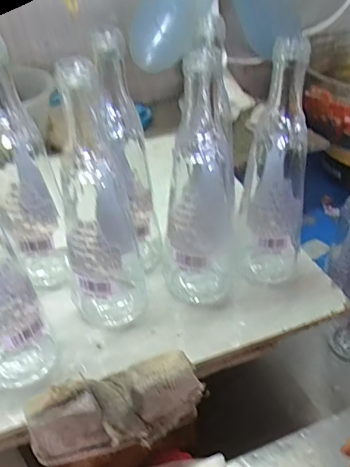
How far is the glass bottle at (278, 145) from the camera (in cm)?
41.3
